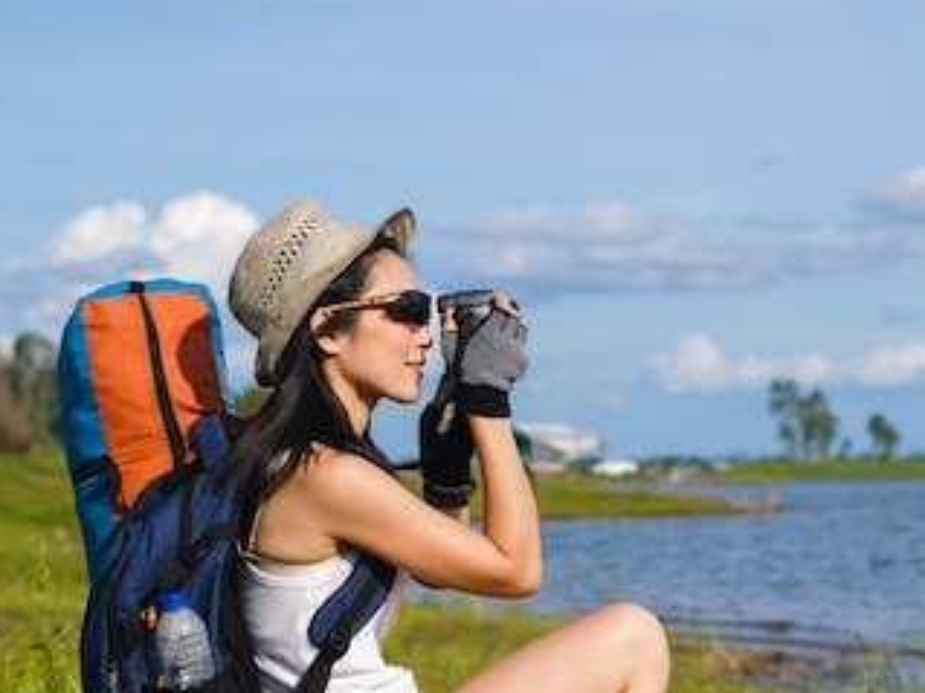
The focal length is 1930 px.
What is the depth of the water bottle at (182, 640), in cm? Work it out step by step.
Endpoints: (179, 589), (189, 690)
Actual size ≈ 21.2 cm
Apparent size = √((189 - 179)² + (690 - 589)²) = 101 px
Distance from the camera = focal length × actual size / apparent size = 1930 × 21.2 / 101 = 405.1 cm
